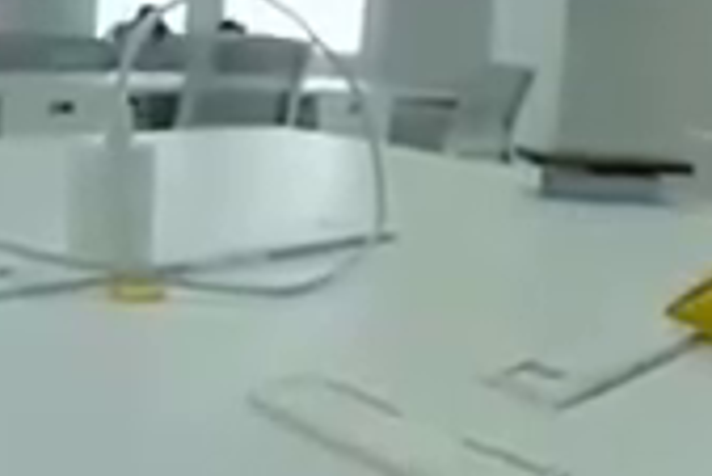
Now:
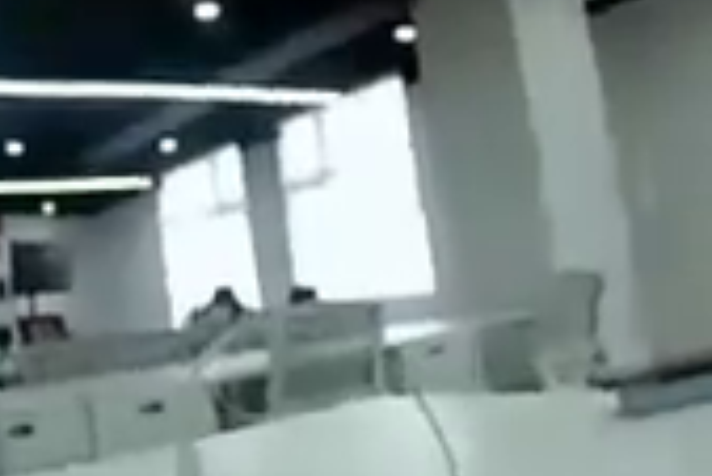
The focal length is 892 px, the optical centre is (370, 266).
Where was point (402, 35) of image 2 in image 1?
out of view
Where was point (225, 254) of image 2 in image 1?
out of view
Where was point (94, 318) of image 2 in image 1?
[19, 15]
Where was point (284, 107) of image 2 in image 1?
out of view
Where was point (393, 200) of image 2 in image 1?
out of view
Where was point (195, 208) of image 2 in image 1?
out of view
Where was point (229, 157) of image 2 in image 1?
out of view
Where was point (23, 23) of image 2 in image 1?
out of view
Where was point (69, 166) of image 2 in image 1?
out of view
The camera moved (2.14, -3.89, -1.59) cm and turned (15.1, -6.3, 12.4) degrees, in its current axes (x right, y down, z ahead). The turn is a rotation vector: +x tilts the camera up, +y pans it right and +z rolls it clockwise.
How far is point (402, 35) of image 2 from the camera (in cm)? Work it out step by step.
Match in image 1: out of view, so can't triangulate
Depth ≈ 541.9 cm
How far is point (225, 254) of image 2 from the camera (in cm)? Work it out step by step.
Match in image 1: out of view, so can't triangulate
Depth ≈ 603.8 cm
